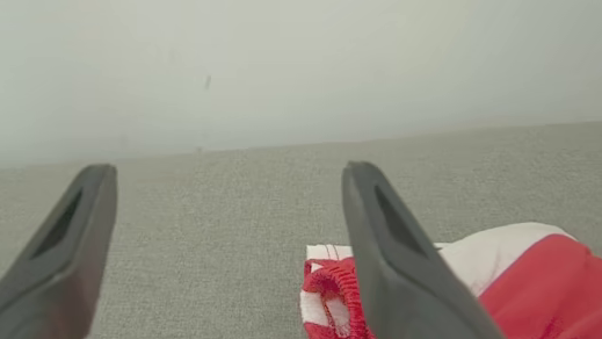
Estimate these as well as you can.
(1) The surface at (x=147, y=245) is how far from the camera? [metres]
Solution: 0.379 m
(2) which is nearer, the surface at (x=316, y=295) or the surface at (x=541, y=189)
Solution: the surface at (x=316, y=295)
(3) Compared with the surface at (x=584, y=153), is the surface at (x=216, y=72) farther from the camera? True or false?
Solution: true
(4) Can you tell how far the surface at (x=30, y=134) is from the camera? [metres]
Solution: 0.643 m
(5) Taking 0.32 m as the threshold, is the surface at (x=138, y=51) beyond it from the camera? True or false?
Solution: true
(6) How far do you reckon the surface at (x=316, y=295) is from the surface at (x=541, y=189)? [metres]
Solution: 0.197 m
